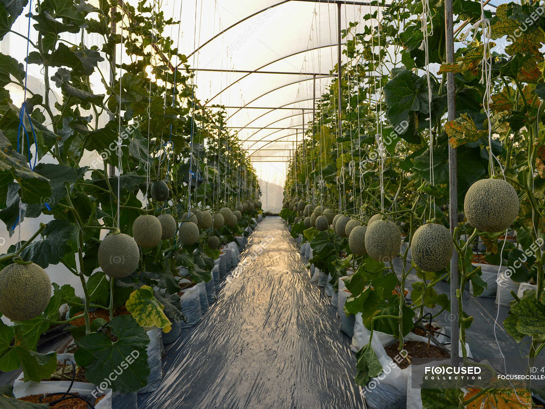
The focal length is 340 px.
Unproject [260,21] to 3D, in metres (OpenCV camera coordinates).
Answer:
(-0.26, -3.93, 7.31)

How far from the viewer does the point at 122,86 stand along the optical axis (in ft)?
8.52

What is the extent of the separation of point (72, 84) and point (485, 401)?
2.93 metres

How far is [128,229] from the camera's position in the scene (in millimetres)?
2844

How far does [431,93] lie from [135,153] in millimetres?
1791

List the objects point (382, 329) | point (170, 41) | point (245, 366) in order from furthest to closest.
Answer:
point (170, 41)
point (245, 366)
point (382, 329)

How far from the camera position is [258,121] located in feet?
51.3

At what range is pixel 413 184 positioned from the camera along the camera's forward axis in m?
2.59

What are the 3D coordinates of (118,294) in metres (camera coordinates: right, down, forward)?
(-1.20, 0.71, 2.69)

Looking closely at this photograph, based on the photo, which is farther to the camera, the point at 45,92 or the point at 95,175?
the point at 95,175

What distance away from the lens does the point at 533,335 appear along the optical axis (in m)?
1.15

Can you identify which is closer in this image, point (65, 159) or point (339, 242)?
point (65, 159)

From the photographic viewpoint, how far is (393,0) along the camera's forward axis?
3.40 metres

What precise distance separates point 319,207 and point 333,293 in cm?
132

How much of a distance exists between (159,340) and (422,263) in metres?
2.27

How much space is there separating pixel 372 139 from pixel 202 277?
2.35m

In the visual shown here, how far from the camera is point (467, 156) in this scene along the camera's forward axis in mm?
1543

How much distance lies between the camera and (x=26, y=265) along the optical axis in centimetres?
121

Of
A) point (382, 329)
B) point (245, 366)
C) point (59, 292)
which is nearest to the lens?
point (59, 292)

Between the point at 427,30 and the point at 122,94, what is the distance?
7.05 feet

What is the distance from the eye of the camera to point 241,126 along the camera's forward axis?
1519 centimetres

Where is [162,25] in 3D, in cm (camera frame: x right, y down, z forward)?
(-104, -171, 327)

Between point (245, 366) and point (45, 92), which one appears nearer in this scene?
point (45, 92)
